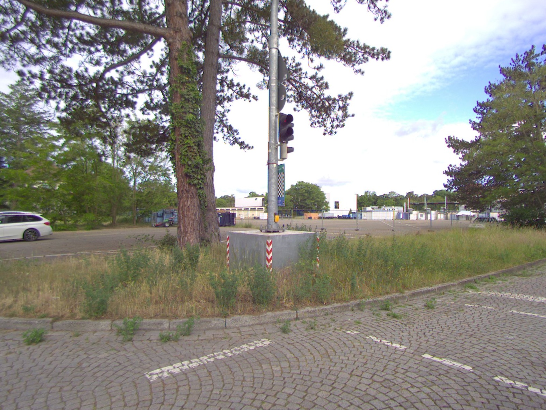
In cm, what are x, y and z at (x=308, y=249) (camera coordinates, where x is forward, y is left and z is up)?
(692, -72, -87)

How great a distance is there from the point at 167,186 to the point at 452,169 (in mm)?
30727

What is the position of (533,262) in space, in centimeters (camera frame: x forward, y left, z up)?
(1171, -912, -195)

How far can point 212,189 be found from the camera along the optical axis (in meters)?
10.8

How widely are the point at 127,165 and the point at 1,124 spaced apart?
6224cm

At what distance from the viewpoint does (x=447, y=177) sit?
39764 millimetres

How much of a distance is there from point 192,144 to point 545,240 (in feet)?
50.4

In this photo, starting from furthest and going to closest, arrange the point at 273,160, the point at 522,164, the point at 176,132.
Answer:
the point at 522,164
the point at 176,132
the point at 273,160

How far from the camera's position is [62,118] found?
13.4 m

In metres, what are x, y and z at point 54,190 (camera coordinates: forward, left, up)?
(25.25, 16.37, 1.07)

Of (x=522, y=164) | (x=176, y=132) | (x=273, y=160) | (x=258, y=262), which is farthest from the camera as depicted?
(x=522, y=164)

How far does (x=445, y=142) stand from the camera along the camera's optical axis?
40917 millimetres

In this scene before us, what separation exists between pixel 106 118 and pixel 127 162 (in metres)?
17.5

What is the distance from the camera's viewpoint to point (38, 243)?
49.2 ft

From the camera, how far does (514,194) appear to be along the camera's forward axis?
32973mm

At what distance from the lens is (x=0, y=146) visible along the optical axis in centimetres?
7172

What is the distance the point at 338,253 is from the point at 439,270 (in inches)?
95.7

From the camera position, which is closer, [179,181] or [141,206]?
[179,181]

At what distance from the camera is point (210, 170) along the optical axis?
10845 millimetres

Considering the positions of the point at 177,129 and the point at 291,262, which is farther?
the point at 177,129

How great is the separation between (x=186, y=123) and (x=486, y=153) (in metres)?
31.6

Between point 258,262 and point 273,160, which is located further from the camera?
point 273,160

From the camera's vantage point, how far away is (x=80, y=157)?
81.3 ft
